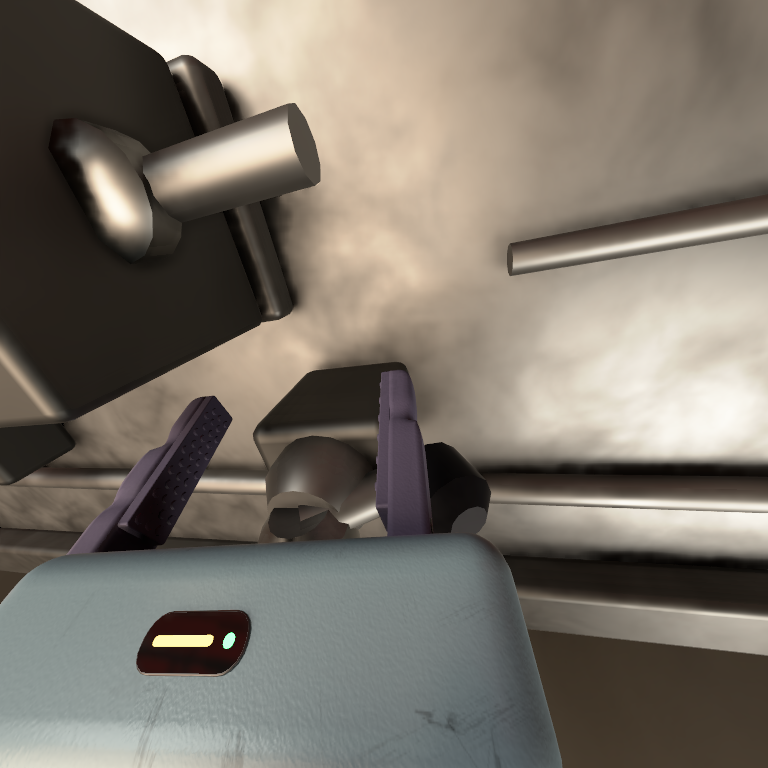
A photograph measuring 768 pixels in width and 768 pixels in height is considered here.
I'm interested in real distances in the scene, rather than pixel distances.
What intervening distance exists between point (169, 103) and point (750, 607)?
17.65 inches

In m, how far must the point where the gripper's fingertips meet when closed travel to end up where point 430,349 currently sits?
0.079

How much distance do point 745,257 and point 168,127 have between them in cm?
26.9

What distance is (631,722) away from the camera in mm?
1058

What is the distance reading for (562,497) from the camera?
19.7cm

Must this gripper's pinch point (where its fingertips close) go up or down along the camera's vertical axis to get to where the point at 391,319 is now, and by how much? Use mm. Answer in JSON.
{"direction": "up", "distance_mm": 42}

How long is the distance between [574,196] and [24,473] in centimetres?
47.1

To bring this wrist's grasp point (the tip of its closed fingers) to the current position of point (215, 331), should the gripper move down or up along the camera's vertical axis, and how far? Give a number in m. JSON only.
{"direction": "up", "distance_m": 0.026}

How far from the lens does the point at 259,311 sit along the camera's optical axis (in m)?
0.169

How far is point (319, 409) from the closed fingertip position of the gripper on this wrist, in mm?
47

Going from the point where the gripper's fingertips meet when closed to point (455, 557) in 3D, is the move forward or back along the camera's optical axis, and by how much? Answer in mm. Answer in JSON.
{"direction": "back", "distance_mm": 70}

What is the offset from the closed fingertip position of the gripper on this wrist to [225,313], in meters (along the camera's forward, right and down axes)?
(0.024, -0.078, -0.036)

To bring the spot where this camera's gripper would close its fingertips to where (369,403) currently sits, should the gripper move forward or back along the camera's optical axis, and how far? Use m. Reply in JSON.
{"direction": "forward", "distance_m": 0.026}

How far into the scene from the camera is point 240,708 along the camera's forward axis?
0.132 feet

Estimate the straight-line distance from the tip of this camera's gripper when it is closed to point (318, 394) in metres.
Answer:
0.060

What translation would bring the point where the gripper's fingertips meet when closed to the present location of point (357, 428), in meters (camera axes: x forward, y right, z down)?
(0.013, -0.012, 0.019)

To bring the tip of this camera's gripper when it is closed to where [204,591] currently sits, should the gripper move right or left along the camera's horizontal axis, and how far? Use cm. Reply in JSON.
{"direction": "left", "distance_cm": 3.2}

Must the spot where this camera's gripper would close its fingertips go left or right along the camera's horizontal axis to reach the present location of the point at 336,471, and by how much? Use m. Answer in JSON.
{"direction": "left", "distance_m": 0.020}

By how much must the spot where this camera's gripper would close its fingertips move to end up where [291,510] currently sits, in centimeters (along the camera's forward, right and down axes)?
(0.2, -3.9, 5.2)

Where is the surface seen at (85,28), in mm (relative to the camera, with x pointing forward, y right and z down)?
(95, -98, -117)
